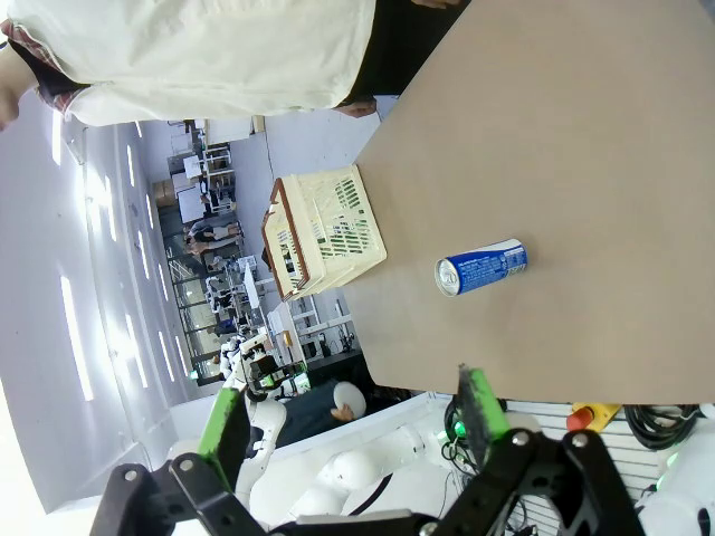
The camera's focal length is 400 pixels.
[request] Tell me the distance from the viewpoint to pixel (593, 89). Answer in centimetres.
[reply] 37.4cm
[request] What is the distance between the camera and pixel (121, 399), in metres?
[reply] 3.535m
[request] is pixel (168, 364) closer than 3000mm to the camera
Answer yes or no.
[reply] no
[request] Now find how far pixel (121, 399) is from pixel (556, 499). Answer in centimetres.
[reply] 441.8cm
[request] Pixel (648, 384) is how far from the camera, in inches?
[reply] 15.6in
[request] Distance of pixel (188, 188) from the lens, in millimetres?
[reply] 5313mm
